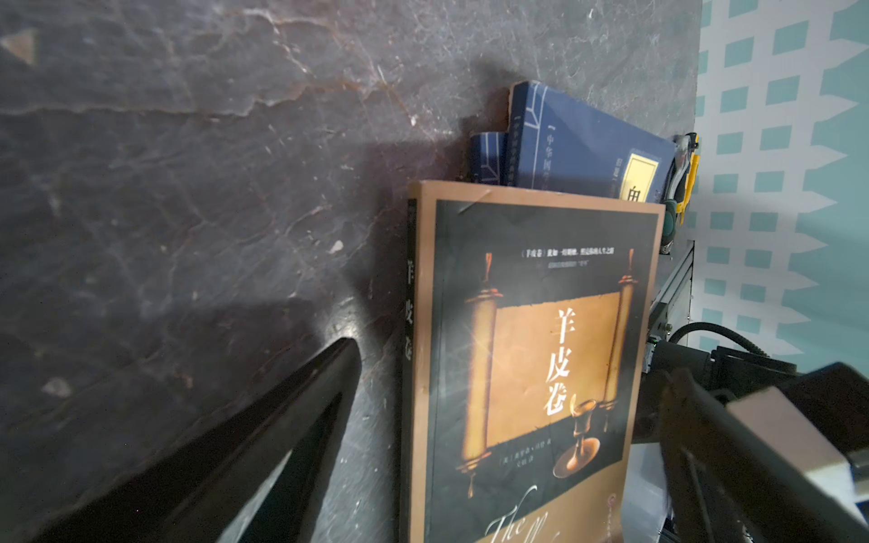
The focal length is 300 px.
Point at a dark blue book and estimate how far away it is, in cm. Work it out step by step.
Location: (487, 144)
Endpoints: (469, 156), (504, 158)
Span in pixels = √((504 - 469)² + (158 - 156)²) = 35 px
Actual span ≈ 1.5 cm
Depth = focal length · actual span / span in pixels = 300 · 1.5 / 35 = 12.9 cm
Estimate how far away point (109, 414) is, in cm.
7.4
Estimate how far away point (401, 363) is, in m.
0.14
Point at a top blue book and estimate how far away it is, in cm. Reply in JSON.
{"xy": [577, 151], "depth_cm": 15.0}
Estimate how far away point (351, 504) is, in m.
0.13
